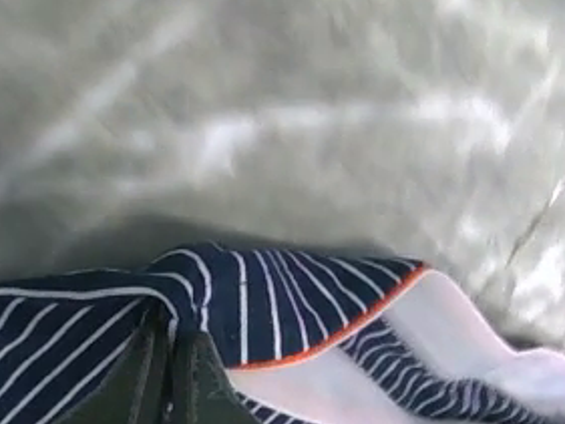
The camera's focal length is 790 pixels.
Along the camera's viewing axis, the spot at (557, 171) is 24.2 centimetres out.
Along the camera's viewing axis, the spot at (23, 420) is 15.3 centimetres out.
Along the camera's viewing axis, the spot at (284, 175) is 18.5 centimetres out.
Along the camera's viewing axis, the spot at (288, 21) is 16.9 centimetres out.
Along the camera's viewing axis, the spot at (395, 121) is 19.7 centimetres out.
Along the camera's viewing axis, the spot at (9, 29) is 13.7 centimetres out.
